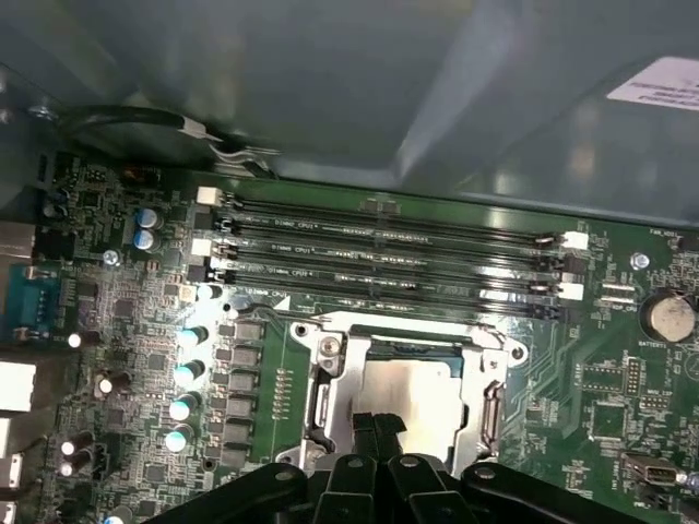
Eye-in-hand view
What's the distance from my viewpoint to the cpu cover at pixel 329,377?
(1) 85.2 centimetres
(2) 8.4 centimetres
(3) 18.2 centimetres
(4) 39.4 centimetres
(3)
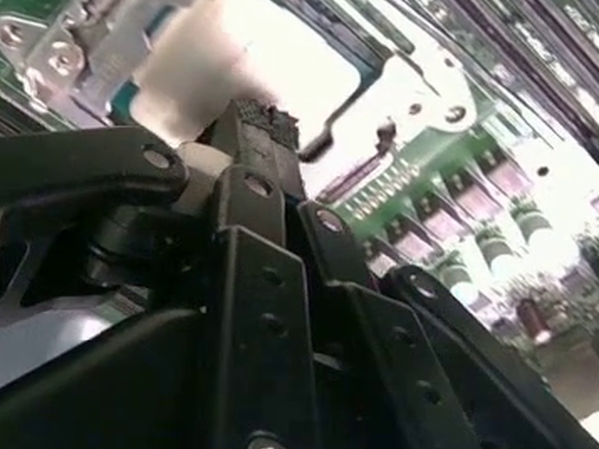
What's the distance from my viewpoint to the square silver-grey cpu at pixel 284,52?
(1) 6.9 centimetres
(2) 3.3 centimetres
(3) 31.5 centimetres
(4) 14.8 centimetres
(4)
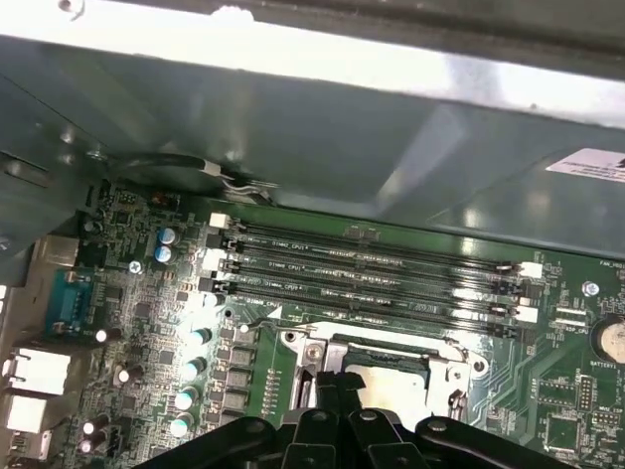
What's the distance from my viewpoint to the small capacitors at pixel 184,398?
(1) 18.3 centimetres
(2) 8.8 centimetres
(1)
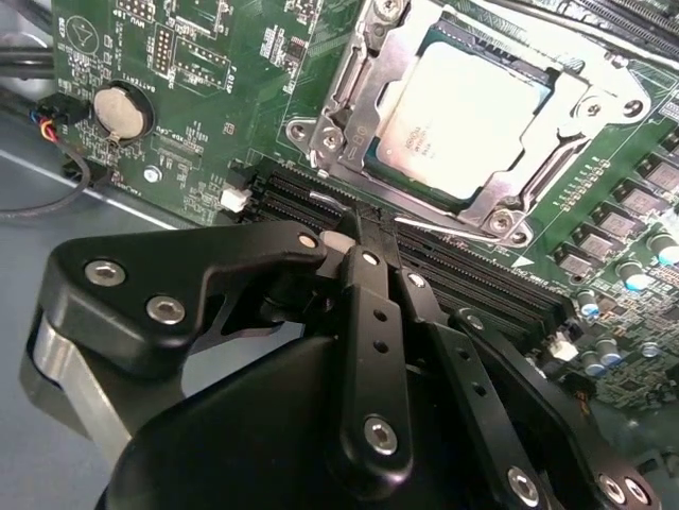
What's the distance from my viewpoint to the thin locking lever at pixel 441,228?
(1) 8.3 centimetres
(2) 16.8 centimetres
(2)
